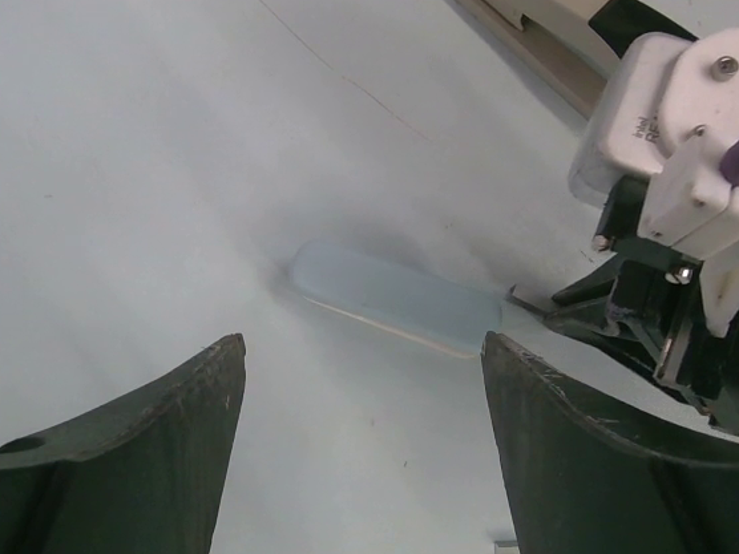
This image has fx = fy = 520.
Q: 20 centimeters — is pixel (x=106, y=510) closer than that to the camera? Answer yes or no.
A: Yes
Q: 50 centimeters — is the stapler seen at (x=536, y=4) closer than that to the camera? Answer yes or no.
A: Yes
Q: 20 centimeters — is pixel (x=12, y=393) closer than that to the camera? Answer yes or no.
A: No
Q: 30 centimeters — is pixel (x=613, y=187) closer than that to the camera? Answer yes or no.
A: Yes
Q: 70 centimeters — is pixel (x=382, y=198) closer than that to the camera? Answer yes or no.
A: Yes
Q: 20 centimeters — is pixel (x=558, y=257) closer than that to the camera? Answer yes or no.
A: No
